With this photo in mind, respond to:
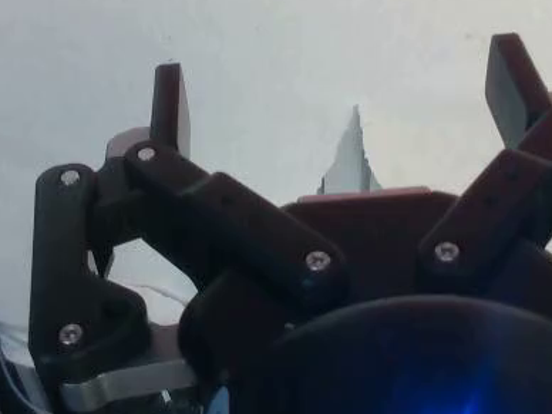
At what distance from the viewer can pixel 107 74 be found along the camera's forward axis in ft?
2.17

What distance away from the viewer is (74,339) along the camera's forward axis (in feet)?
0.45

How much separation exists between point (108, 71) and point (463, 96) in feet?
0.91

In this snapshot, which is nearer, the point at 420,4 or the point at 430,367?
the point at 430,367

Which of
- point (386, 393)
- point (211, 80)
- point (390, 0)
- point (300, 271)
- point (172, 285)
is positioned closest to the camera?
point (386, 393)

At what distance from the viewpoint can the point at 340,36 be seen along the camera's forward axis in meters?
0.64

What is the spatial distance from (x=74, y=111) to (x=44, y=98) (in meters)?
0.03

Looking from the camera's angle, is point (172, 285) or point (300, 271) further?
point (172, 285)

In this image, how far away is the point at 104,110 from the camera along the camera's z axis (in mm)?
687

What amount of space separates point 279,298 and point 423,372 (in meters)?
0.03

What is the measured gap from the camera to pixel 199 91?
67.5 cm

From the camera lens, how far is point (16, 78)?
0.66m

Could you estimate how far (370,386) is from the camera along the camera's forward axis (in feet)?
0.36

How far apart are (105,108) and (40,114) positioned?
5.4cm

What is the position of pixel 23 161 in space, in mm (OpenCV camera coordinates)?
(-215, -39, 727)

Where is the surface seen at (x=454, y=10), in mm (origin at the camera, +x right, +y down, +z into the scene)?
(127, -141, 626)

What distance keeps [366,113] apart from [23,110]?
275 millimetres

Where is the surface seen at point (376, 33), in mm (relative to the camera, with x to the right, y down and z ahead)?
(73, -128, 638)

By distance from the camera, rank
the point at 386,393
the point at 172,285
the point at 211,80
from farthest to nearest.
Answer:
the point at 172,285 → the point at 211,80 → the point at 386,393

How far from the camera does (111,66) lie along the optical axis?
654 millimetres

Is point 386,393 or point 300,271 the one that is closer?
point 386,393

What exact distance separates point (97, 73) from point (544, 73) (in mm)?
340

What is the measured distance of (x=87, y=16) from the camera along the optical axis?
0.62 m
